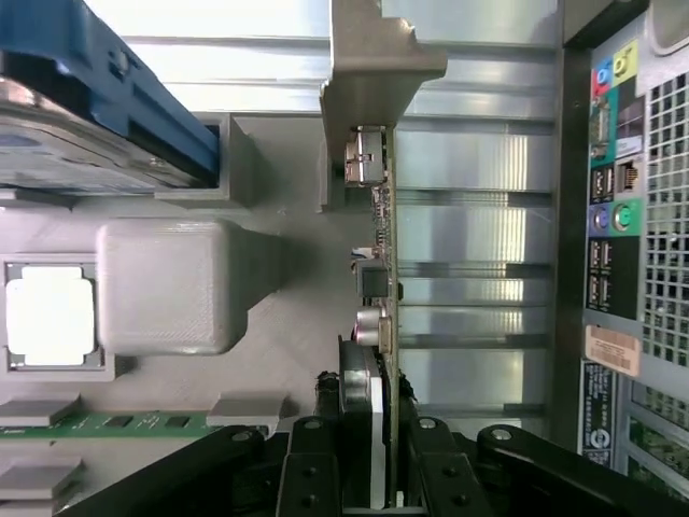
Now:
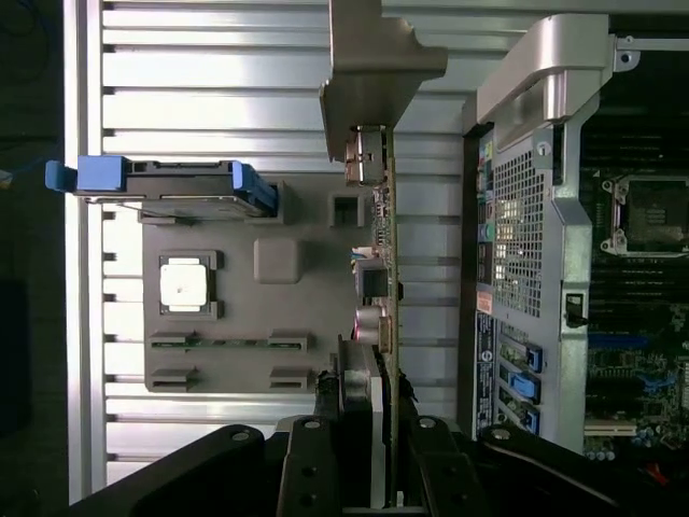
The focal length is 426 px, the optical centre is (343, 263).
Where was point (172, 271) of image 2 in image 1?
[30, 292]
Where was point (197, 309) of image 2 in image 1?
[78, 360]
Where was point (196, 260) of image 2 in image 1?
[76, 270]
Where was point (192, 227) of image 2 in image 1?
[71, 210]
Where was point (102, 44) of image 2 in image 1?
out of view
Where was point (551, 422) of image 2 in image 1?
out of view
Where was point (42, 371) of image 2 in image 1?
out of view
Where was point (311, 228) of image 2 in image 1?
[288, 213]
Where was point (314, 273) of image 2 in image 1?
[294, 292]
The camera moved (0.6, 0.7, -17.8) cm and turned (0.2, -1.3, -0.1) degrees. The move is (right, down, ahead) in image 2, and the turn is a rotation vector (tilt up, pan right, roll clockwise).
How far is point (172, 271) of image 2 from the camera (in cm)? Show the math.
In image 1: (30, 292)
Lens distortion: small
Without the rotation = (30, 292) rotated by (-0.2, 1.3, 0.1) degrees = (45, 292)
Shift in x = 45 - 172 = -127 px
Pixels from centre = 45 - 343 = -298 px
Depth = (focal length × move right - pixels from centre × move ahead) / shift = (426 × 0.6 - (-298) × (-17.8)) / (-127) = (255.6 - 5304.4) / (-127) = -5048.8 / (-127) = 39.8 cm
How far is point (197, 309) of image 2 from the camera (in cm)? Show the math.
In image 1: (78, 360)
Lens distortion: small
Without the rotation = (78, 360) rotated by (-0.2, 1.3, 0.1) degrees = (91, 360)
Shift in x = 91 - 197 = -106 px
Pixels from centre = 91 - 343 = -252 px
Depth = (focal length × move right - pixels from centre × move ahead) / shift = (426 × 0.6 - (-252) × (-17.8)) / (-106) = (255.6 - 4485.6) / (-106) = -4230 / (-106) = 39.9 cm
